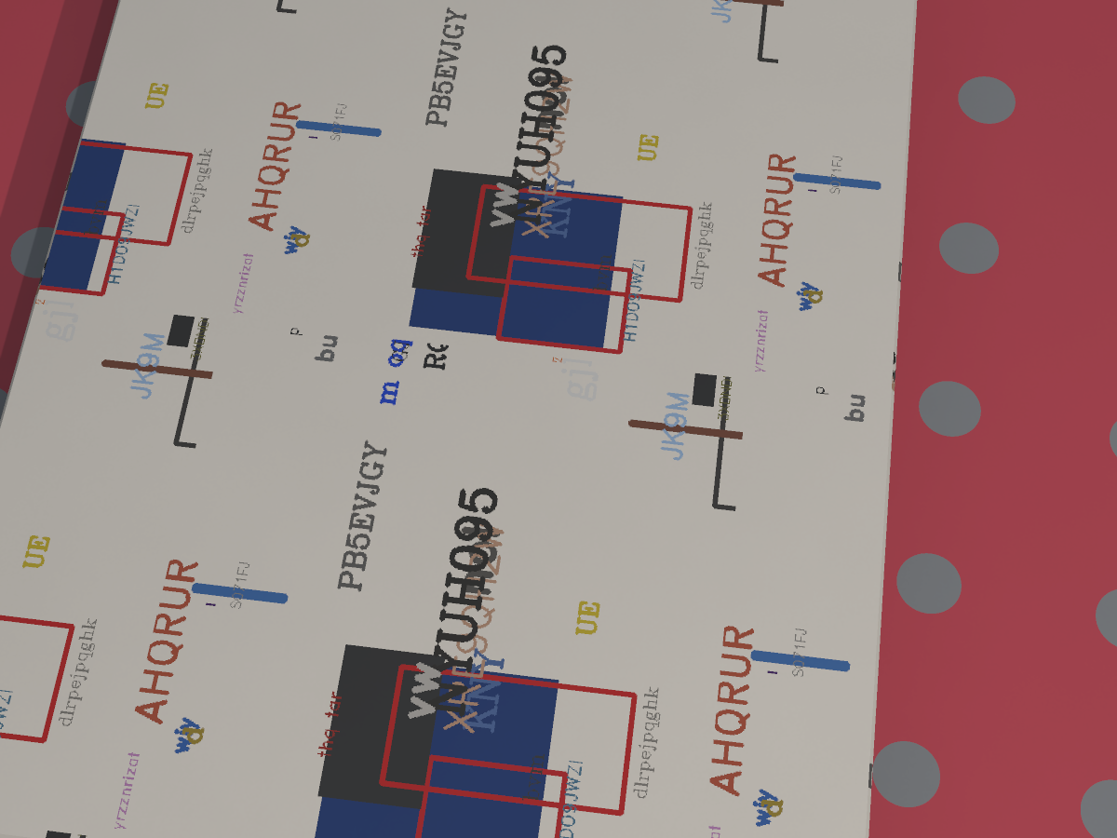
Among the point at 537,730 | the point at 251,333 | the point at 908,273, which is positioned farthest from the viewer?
the point at 908,273

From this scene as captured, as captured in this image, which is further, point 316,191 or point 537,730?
point 316,191

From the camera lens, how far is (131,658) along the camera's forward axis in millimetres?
422

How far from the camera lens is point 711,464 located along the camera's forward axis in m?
0.44

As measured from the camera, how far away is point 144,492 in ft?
1.44

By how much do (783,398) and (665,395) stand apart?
1.09 inches

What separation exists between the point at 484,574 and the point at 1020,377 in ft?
0.56

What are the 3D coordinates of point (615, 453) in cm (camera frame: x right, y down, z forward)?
(1.3, 0.8, 44.3)

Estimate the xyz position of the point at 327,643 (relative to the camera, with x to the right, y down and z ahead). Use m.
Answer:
(-0.051, 0.050, 0.423)

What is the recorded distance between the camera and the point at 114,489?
0.44 m

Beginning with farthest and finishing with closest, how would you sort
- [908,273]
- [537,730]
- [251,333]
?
[908,273]
[251,333]
[537,730]

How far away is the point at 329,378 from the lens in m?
0.45

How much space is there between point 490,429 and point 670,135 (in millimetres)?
93

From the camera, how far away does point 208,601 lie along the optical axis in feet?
1.40

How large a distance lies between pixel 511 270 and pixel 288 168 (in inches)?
2.48

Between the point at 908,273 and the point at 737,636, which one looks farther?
the point at 908,273

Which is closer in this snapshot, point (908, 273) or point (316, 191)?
point (316, 191)

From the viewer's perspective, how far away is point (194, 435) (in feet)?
1.46

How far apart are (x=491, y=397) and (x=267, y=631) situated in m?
0.08

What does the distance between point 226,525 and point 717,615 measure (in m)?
0.11

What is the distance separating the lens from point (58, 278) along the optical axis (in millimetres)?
464

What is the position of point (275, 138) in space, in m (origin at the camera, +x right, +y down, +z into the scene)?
(-0.071, -0.070, 0.481)

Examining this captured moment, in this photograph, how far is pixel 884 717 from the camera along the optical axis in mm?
476
